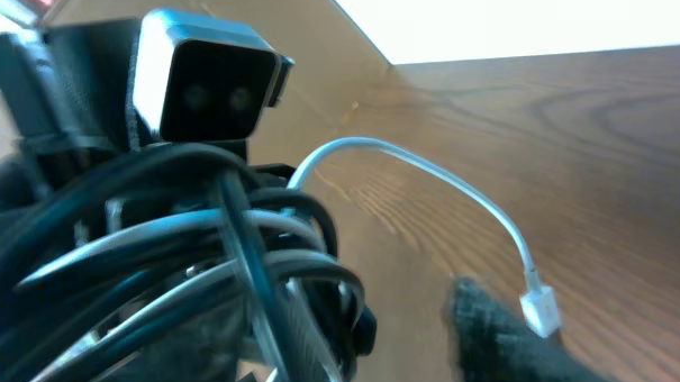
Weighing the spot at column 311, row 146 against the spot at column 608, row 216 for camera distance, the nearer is the spot at column 608, row 216.
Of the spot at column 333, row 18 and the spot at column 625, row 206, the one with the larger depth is the spot at column 333, row 18.
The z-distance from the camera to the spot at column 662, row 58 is 39.5 cm.
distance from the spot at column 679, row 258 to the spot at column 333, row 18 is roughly 79.0 cm
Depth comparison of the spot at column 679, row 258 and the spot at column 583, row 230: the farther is the spot at column 583, row 230.
